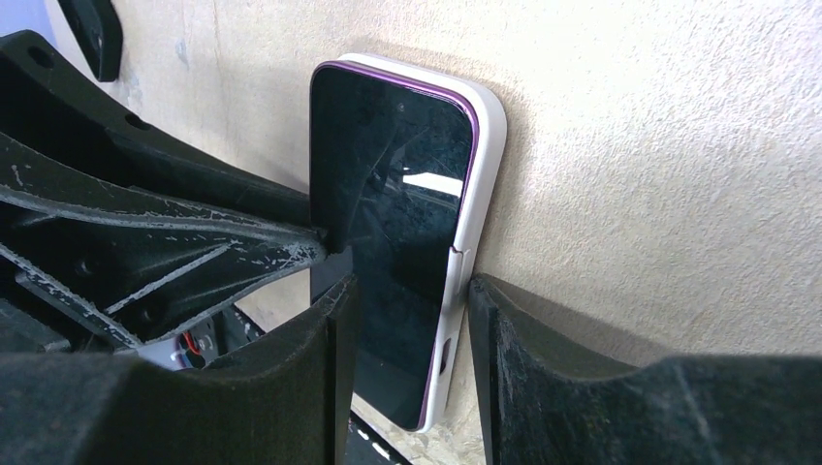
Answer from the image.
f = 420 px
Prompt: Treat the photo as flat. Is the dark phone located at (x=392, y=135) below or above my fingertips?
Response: Above

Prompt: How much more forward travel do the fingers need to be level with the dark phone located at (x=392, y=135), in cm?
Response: 2.8

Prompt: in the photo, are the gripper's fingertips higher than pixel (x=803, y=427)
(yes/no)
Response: Yes

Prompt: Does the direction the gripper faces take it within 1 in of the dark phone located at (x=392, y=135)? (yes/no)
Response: No

